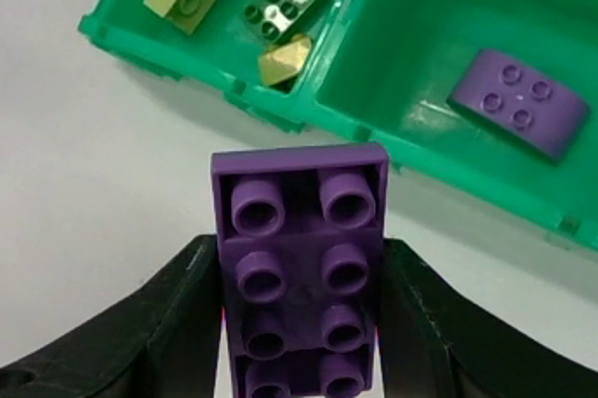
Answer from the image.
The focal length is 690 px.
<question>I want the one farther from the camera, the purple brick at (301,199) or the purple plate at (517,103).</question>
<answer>Checking the purple brick at (301,199) against the purple plate at (517,103), the farther from the camera turns out to be the purple plate.</answer>
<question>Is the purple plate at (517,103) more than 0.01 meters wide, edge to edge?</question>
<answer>Yes.</answer>
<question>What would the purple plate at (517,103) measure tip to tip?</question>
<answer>The real-world length of the purple plate at (517,103) comes to approximately 0.058 meters.</answer>
